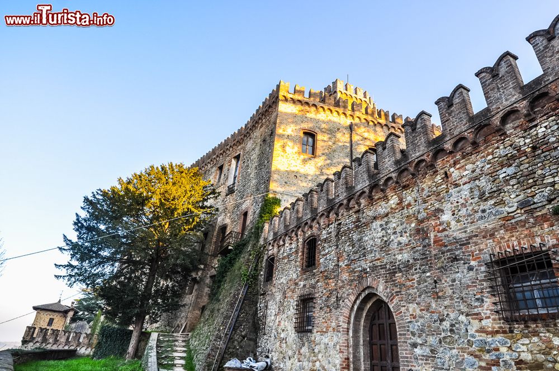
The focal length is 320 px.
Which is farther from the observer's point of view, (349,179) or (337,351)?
(349,179)

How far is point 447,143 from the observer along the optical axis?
6.66 m

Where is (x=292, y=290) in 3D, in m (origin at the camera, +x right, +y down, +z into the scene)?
(0.43, 3.40, 10.46)

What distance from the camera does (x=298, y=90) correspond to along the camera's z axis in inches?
760

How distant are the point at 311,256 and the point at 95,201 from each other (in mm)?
12152

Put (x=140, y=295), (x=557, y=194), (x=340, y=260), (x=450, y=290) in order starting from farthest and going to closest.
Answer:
(x=140, y=295) > (x=340, y=260) > (x=450, y=290) > (x=557, y=194)

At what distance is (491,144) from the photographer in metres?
5.93

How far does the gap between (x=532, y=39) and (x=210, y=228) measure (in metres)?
18.4

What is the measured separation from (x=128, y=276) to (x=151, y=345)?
405 centimetres

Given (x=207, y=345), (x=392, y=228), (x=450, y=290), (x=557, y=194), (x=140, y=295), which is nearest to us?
(x=557, y=194)

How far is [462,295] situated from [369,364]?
3.16m

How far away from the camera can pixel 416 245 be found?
677 cm

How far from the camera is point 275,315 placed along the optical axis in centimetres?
1092

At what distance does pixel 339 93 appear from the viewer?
79.8ft

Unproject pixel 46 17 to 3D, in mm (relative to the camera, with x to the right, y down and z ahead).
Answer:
(-6548, -4740, 9078)

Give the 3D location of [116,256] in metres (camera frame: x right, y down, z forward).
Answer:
(-8.01, 3.50, 15.87)

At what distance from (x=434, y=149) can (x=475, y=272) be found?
8.64ft

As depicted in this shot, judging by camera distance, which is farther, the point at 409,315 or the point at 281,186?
the point at 281,186

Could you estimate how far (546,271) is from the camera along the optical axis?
4.76 metres

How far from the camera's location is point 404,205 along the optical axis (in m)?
7.34

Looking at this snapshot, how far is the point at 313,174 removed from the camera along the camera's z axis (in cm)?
1723

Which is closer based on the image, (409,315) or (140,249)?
(409,315)

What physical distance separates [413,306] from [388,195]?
8.55ft
